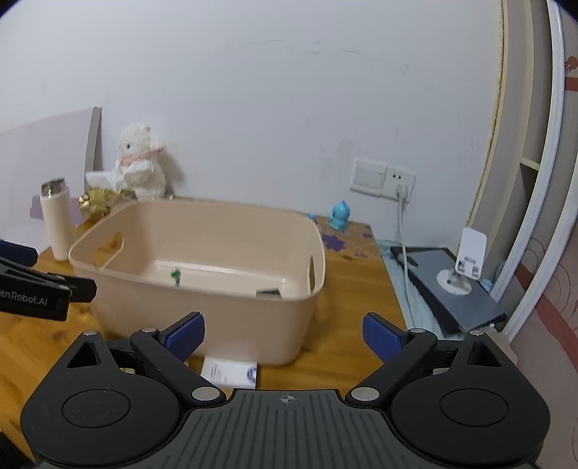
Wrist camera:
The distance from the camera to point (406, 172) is 64.8 cm.
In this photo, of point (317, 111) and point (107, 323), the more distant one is point (317, 111).
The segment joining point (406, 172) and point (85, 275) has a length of 72.2 cm.
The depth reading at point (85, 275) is 22.6 cm.
